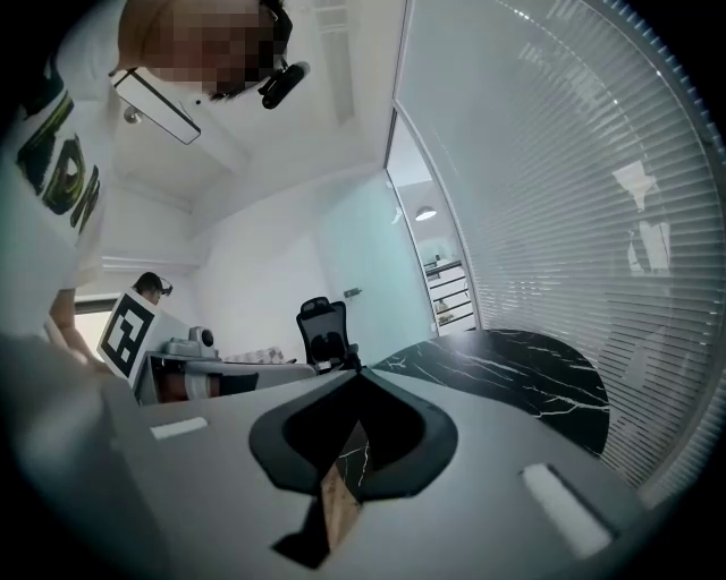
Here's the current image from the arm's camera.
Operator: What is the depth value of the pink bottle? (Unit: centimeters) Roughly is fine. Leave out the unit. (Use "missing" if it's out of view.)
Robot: missing
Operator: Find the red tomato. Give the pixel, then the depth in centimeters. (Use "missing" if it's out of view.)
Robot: missing
Operator: Distance of point (250, 264) from the lens? (Unit: centimeters) Roughly is fine. Leave out the unit.
Robot: 193
Operator: how far away is the black office chair from the camera in this shot
(Unit: centimeters) Roughly is fine. Leave out the unit. (Use "missing" if it's out of view.)
Robot: 160
